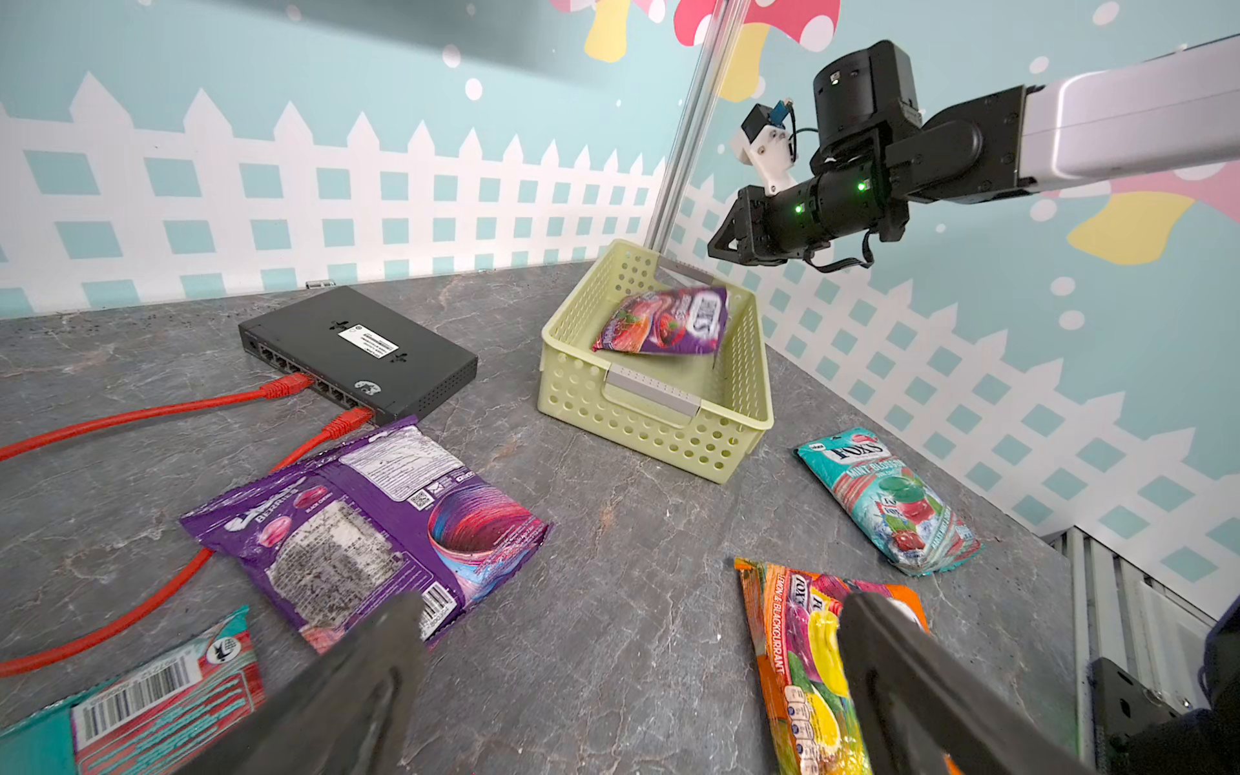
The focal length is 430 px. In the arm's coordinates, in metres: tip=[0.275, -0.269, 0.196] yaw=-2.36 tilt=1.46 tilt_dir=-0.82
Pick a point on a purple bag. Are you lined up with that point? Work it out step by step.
Purple bag: pixel (376, 520)
Going straight down, the gripper lands: below the image
Error right in the image: about -0.116 m
Error up in the image: about 0.123 m
Image right, in the arm's axes = (cos(yaw), sin(yaw)) = (cos(-2.36), sin(-2.36)) = (-0.710, -0.704)
Image up, in the arm's axes = (-sin(yaw), cos(yaw)) = (0.704, -0.710)
Move = error right * image right + error up * image up = -0.116 * (-0.710, -0.704) + 0.123 * (0.704, -0.710) = (0.169, -0.006) m
New position = tip + move = (0.275, -0.269) + (0.169, -0.006) = (0.444, -0.275) m
Length of the move = sqrt(0.169^2 + (-0.006)^2) = 0.169 m
Lined up (within 0.02 m)? 0.169 >= 0.02, so no
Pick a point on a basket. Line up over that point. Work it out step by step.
Basket: pixel (686, 410)
Going straight down, the gripper lands: below the image
Error right in the image: about 0.080 m
Error up in the image: about 0.229 m
Image right, in the arm's axes = (cos(yaw), sin(yaw)) = (cos(-2.36), sin(-2.36)) = (-0.710, -0.704)
Image up, in the arm's axes = (-sin(yaw), cos(yaw)) = (0.704, -0.710)
Move = error right * image right + error up * image up = 0.080 * (-0.710, -0.704) + 0.229 * (0.704, -0.710) = (0.104, -0.219) m
New position = tip + move = (0.275, -0.269) + (0.104, -0.219) = (0.379, -0.488) m
Length of the move = sqrt(0.104^2 + (-0.219)^2) = 0.242 m
Lined up before the move (within 0.02 m)? 0.242 >= 0.02, so no
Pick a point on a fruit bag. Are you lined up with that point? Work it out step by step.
Fruit bag: pixel (923, 537)
Going straight down, the gripper lands: below the image
Error right in the image: about 0.326 m
Error up in the image: about 0.203 m
Image right, in the arm's axes = (cos(yaw), sin(yaw)) = (cos(-2.36), sin(-2.36)) = (-0.710, -0.704)
Image up, in the arm's axes = (-sin(yaw), cos(yaw)) = (0.704, -0.710)
Move = error right * image right + error up * image up = 0.326 * (-0.710, -0.704) + 0.203 * (0.704, -0.710) = (-0.089, -0.374) m
New position = tip + move = (0.275, -0.269) + (-0.089, -0.374) = (0.186, -0.643) m
Length of the move = sqrt((-0.089)^2 + (-0.374)^2) = 0.384 m
Lined up (within 0.02 m)? 0.384 >= 0.02, so no
